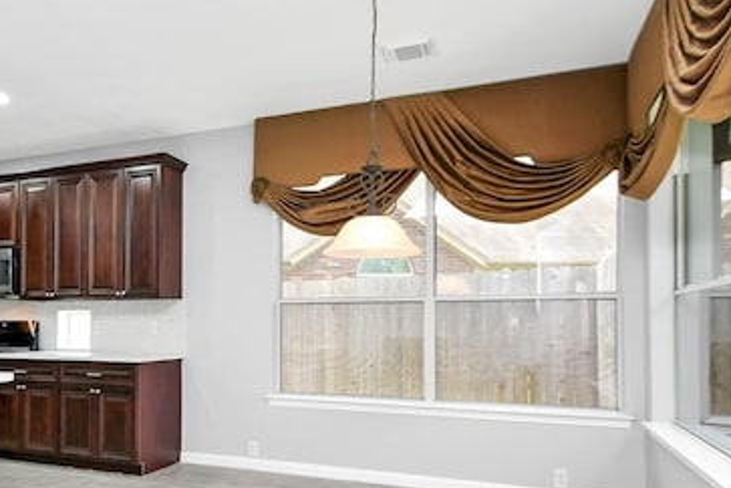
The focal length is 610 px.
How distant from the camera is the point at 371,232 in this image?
2884 millimetres

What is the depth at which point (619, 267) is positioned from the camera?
429cm

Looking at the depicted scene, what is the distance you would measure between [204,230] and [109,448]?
1.94m

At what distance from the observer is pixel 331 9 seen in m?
3.37

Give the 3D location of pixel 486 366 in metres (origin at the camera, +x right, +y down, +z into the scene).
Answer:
(0.83, 0.87, 4.44)

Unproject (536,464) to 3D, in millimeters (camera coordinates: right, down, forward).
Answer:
(1117, 1479, 4166)

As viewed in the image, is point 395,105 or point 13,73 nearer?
point 13,73

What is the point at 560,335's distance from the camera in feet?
14.3

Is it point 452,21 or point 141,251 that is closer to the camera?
point 452,21

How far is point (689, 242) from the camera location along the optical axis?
3.71 meters

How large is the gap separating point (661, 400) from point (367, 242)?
2256 millimetres

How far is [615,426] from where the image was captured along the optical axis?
13.4 ft

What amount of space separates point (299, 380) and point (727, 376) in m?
2.83

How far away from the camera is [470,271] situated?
4.58m

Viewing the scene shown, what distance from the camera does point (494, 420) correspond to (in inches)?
168

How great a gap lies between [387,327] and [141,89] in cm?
248

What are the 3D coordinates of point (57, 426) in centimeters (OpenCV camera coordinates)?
(-253, 149, 459)

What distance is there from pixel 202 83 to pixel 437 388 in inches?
107

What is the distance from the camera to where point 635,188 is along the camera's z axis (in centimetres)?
366

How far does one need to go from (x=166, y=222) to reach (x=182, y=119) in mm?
835

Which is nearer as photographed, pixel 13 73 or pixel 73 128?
pixel 13 73
